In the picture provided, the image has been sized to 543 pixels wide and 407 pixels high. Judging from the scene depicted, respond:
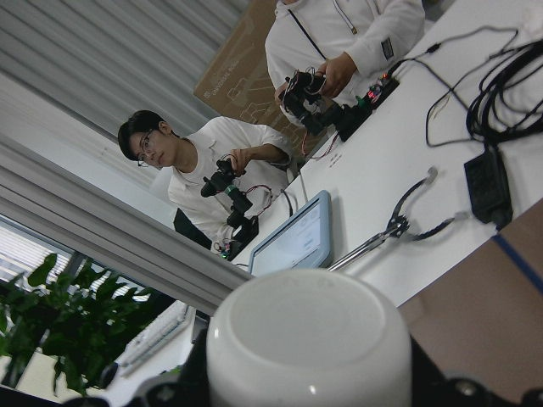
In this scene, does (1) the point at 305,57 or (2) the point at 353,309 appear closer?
(2) the point at 353,309

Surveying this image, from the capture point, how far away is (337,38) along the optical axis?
1.28m

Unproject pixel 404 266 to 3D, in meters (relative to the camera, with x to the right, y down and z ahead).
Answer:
(0.215, 0.104, 0.647)

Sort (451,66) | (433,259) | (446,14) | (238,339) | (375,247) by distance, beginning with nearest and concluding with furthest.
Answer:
1. (238,339)
2. (433,259)
3. (375,247)
4. (451,66)
5. (446,14)

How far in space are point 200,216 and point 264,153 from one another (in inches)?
16.91

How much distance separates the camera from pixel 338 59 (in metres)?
1.16

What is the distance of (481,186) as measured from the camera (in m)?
0.57

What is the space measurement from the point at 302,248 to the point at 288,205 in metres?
0.25

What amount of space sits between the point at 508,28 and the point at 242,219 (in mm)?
801

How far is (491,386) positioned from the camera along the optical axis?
1.225ft

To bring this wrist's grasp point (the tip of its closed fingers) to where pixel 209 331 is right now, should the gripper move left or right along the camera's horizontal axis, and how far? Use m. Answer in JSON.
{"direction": "left", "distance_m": 0.030}

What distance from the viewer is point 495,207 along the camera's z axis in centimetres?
53.6

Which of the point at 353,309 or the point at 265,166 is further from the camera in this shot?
the point at 265,166

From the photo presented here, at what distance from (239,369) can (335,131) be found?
1.05 metres

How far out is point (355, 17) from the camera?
1.24 metres

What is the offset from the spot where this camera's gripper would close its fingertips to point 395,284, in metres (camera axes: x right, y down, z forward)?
(0.187, 0.074, 0.480)

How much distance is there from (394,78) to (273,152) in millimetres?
513

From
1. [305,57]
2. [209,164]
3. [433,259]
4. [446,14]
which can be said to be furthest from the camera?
[209,164]

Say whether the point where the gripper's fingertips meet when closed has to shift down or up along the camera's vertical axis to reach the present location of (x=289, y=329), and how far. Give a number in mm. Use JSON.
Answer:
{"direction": "up", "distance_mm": 23}

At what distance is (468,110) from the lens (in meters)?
0.69

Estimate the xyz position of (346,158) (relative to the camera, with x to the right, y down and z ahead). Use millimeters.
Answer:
(183, -112, 987)

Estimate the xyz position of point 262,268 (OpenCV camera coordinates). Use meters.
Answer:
(-0.026, 0.159, 0.968)

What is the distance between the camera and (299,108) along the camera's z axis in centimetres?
108.8

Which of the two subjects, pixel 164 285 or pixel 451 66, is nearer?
pixel 164 285

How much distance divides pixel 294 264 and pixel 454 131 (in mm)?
412

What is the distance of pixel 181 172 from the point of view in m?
1.51

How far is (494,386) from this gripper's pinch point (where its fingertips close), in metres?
0.31
